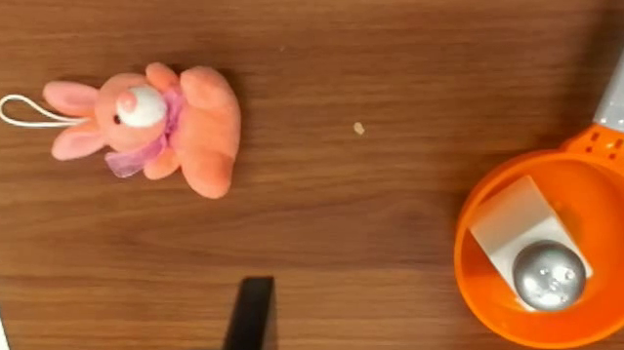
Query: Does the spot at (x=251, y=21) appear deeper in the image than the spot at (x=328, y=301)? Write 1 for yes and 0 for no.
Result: 0
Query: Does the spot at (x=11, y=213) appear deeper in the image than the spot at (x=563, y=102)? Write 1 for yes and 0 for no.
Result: 1
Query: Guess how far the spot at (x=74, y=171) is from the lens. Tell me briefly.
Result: About 33.4 cm.
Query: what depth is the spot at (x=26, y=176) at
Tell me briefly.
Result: Looks like 33.8 cm.
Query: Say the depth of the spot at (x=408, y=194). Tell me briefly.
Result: Roughly 32.2 cm from the viewpoint.
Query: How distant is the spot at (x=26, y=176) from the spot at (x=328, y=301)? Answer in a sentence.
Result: I get 15.3 cm.
